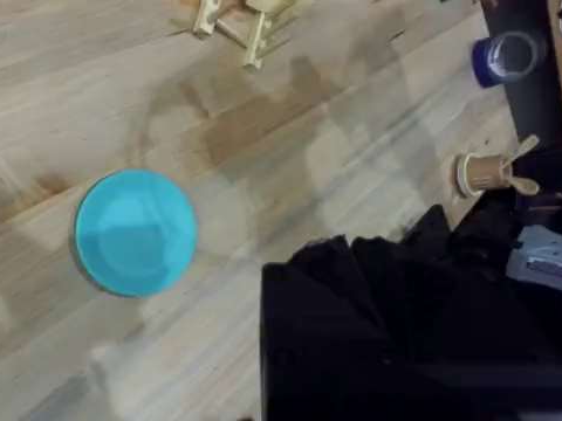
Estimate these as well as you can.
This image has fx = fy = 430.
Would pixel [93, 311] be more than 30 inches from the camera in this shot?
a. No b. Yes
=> a
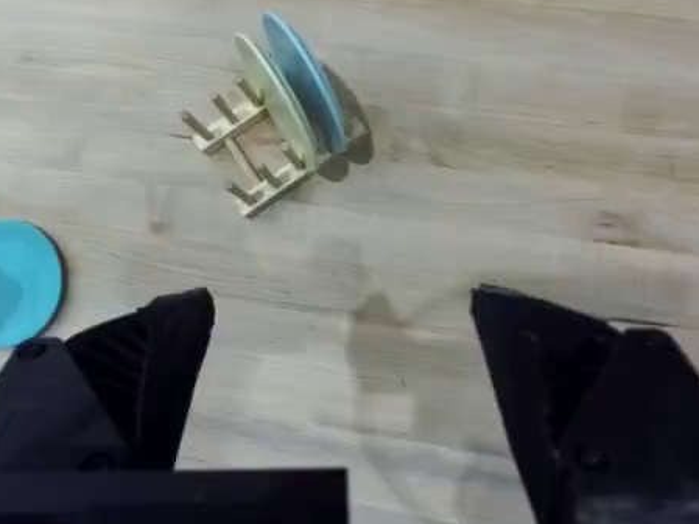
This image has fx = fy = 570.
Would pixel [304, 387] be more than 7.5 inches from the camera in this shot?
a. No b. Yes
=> b
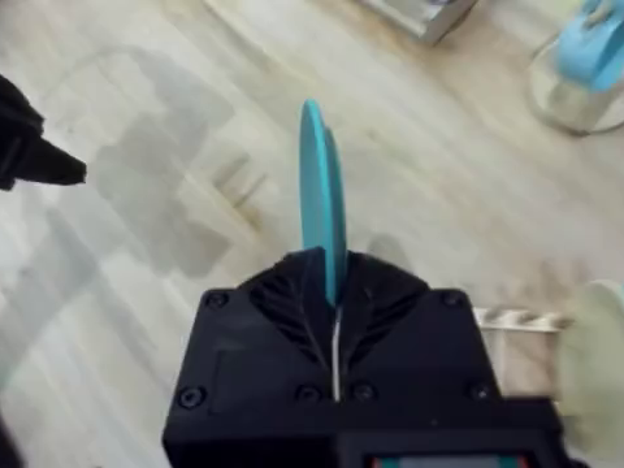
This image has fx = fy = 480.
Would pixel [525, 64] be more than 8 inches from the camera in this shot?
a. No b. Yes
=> b
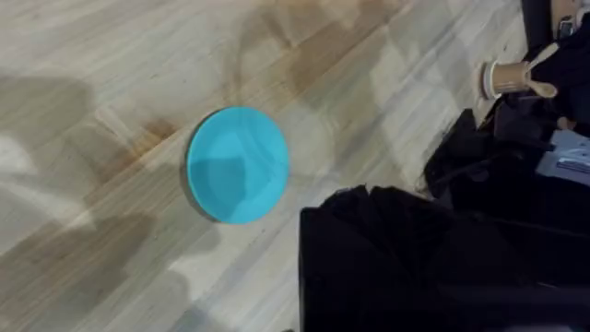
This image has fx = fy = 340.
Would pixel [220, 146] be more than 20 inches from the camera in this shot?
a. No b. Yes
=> a
